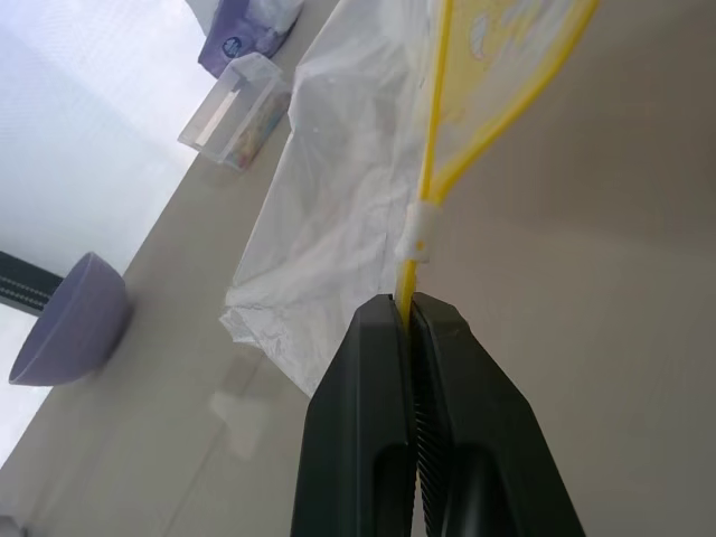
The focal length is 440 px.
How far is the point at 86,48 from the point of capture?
2.225 feet

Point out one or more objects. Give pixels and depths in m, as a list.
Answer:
- purple bowl [60,324]: 0.389 m
- purple tissue pack [241,27]: 0.539 m

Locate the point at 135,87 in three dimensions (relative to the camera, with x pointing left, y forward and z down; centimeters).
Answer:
(37.0, 73.0, -30.3)

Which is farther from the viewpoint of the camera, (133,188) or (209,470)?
(133,188)

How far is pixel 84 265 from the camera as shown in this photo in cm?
46.9

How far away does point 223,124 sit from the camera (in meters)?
0.460

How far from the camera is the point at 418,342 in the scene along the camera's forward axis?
78 mm

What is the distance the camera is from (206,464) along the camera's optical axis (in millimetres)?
230

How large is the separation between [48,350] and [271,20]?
433 millimetres

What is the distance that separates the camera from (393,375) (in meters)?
0.067

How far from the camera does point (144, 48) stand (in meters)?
0.717

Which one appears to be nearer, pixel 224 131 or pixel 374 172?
pixel 374 172

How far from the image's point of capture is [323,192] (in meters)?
0.185

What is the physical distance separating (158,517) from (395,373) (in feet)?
0.799

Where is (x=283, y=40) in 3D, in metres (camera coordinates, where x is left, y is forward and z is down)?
(0.092, 0.540, -0.282)

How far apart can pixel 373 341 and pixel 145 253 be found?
52.5 cm

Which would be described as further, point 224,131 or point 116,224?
point 116,224
